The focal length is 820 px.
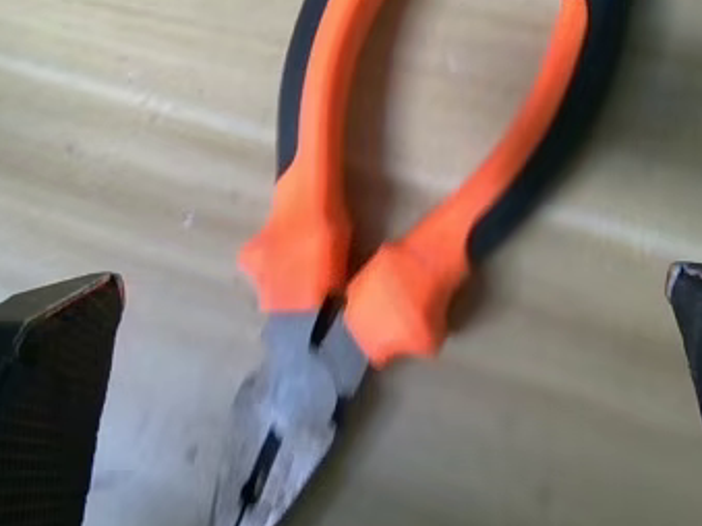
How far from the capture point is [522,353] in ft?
0.506

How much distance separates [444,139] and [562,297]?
0.122ft

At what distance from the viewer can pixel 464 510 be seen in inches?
6.22

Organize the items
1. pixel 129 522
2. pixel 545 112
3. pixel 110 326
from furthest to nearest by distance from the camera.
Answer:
1. pixel 129 522
2. pixel 545 112
3. pixel 110 326

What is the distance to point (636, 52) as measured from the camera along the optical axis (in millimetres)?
150

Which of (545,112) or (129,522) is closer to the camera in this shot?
(545,112)

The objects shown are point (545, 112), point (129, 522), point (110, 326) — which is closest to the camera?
point (110, 326)

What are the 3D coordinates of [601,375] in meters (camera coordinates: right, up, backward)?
(0.045, -0.020, -0.151)

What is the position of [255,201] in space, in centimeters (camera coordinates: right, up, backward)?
(-2.0, 1.3, -16.8)

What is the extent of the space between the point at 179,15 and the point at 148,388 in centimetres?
8.1

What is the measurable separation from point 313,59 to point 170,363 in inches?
2.79

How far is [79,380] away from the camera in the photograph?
0.087 meters

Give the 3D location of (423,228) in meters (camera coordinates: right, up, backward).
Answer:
(0.013, 0.006, -0.151)

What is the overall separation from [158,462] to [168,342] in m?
0.026

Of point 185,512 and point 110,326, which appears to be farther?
point 185,512

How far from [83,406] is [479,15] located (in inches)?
4.23

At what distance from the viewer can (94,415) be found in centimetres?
9.2

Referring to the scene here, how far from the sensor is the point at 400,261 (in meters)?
0.150

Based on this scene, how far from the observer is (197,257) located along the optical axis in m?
0.172

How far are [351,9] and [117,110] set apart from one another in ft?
0.192

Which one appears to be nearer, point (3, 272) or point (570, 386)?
point (570, 386)

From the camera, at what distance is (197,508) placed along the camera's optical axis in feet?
0.568

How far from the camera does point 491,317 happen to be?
15.5 centimetres
